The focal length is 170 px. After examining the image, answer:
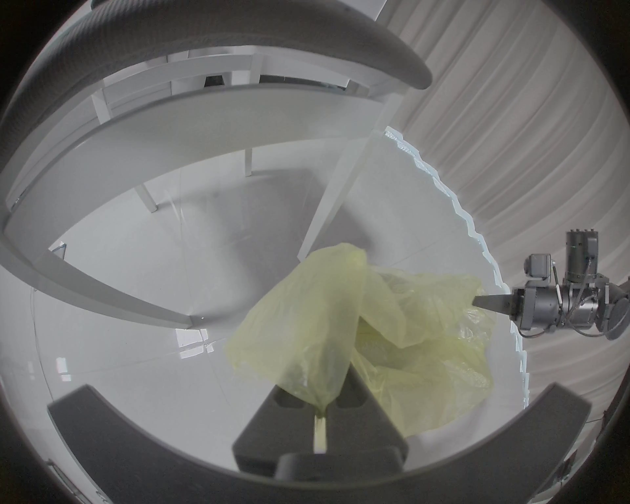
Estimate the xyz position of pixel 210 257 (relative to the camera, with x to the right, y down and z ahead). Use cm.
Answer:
(-27.3, 1.0, 39.7)

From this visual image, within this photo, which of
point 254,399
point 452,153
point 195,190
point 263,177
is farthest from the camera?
point 452,153

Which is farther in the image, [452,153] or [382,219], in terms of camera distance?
[452,153]

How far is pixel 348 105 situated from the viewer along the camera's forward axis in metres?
0.104

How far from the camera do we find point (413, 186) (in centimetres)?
85.2

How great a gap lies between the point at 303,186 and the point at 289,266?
0.314 m

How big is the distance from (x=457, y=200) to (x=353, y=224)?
989mm

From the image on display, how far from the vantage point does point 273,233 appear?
0.477m

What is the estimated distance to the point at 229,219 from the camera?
1.503 feet

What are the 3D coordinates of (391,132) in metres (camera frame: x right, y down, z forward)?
(0.649, -1.043, 1.187)

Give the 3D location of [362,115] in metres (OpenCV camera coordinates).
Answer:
(0.041, -0.121, 0.120)

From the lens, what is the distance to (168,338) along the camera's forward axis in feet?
0.933

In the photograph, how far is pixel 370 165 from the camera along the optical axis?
0.805 m

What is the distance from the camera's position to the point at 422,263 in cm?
60.0

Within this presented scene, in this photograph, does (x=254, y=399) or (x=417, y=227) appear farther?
(x=417, y=227)

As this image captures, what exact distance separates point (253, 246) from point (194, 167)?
417 mm

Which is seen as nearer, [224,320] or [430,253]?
[224,320]

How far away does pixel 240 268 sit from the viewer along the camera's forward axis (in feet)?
1.340

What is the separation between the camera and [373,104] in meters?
0.111

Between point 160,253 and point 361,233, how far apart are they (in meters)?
0.617

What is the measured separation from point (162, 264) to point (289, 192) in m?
0.447

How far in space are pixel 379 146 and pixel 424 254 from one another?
797 millimetres

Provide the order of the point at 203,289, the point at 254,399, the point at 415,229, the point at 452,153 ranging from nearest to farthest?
the point at 254,399, the point at 203,289, the point at 415,229, the point at 452,153
